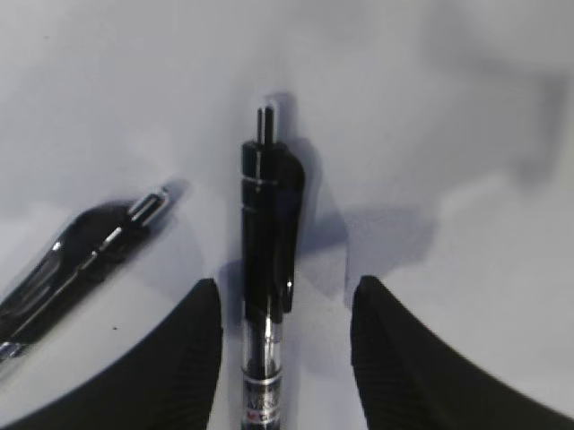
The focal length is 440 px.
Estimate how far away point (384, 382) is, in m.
0.090
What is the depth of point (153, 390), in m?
0.069
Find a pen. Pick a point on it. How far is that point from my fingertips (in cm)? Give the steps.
Where the fingertips would meet: pixel (284, 290), depth ≈ 12.1 cm
Pen: pixel (273, 175), depth ≈ 10.8 cm
Forward = object depth - fingertip depth = 10.8 - 12.1 = -1.3 cm
Right of the fingertips ≈ -0.2 cm
Down from the fingertips ≈ -3.1 cm
Total distance = √(forward² + right² + down²) = √((-1.3)² + (-0.2)² + (-3.1)²) = 3.4 cm
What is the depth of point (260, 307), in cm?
11.8
